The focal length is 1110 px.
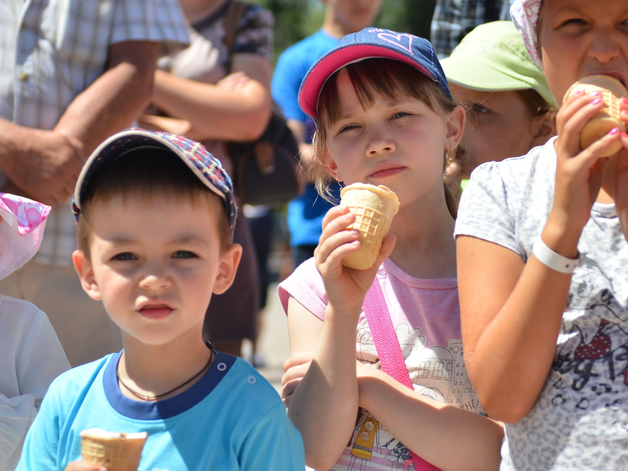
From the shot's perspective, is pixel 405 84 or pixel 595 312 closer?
pixel 595 312

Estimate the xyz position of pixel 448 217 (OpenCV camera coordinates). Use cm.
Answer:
(32, -4, 260)

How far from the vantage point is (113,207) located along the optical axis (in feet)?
7.04

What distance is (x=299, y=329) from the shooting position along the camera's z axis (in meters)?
2.46

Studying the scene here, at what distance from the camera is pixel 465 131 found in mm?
3022

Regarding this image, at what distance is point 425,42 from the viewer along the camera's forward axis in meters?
2.55

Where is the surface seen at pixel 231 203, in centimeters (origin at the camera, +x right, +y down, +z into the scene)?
(-17, -7, 226)

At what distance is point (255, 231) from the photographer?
6833 mm

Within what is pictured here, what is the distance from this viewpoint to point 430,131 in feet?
8.30

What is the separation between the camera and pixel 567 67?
7.11ft

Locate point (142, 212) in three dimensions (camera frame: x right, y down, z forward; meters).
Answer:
(-0.33, -0.05, 2.13)

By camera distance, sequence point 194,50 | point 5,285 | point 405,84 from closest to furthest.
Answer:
point 405,84, point 5,285, point 194,50

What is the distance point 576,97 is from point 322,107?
880 mm

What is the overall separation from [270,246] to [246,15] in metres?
2.48

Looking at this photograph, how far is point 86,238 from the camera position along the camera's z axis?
2242 millimetres

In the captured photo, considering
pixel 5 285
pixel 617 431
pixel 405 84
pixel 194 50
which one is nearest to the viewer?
pixel 617 431

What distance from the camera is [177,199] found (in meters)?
2.15

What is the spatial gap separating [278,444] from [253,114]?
275cm

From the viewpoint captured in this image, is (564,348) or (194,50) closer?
(564,348)

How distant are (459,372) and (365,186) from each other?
48cm

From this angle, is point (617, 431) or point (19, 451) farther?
point (19, 451)

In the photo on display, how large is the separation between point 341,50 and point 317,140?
1.03 feet
